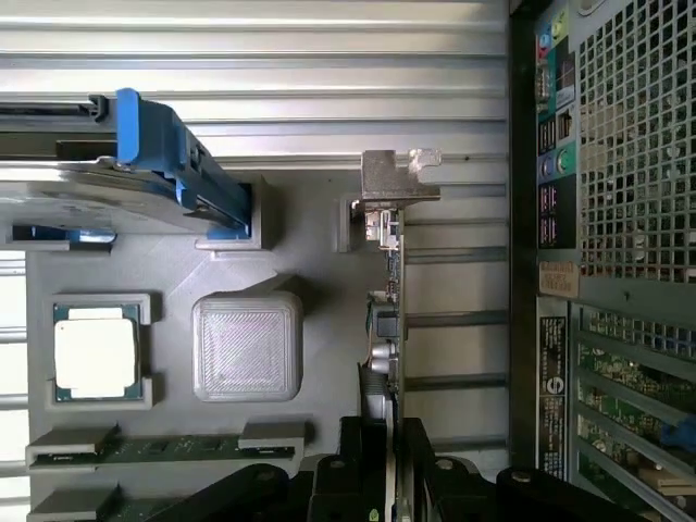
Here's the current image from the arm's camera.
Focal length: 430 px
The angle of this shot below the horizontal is 86°.
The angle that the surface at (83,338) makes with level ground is 0°.
